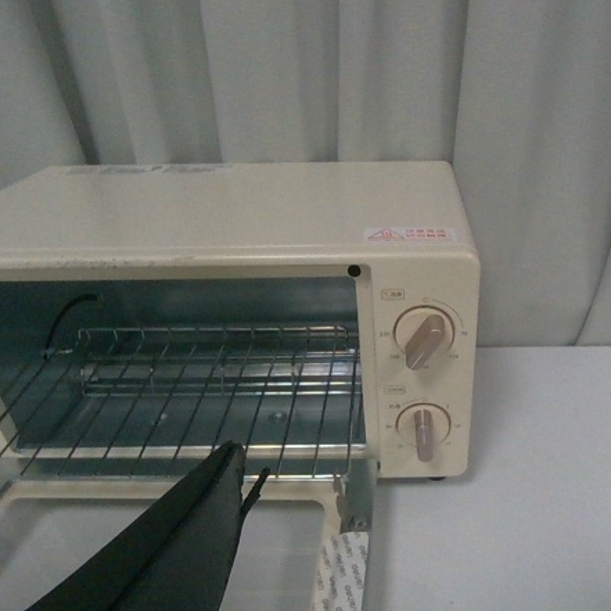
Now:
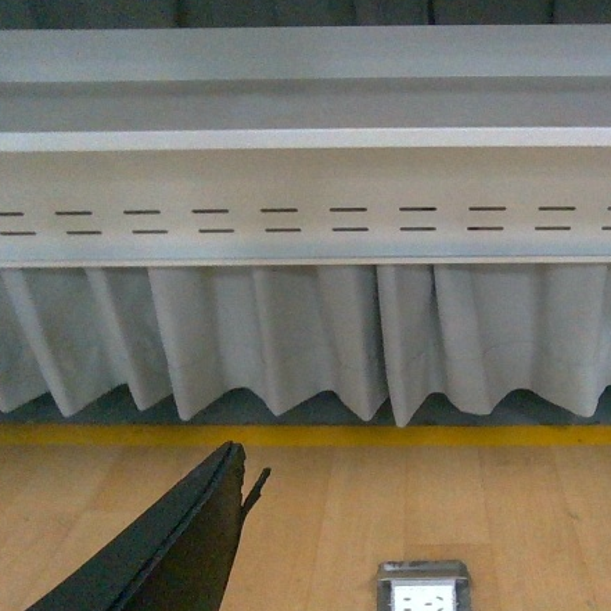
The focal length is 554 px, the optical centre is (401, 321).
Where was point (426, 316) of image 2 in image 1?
hidden
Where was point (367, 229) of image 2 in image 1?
hidden
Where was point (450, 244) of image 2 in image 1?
hidden
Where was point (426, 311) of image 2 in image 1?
hidden
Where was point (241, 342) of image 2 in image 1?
hidden
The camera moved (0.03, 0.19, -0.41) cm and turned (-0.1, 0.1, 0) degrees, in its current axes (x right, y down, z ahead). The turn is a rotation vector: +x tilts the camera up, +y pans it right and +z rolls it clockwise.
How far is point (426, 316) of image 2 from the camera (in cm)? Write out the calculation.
In image 1: hidden, so can't triangulate
Depth: about 82.9 cm
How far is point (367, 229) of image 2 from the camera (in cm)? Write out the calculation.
In image 1: hidden, so can't triangulate
Depth: about 74.3 cm
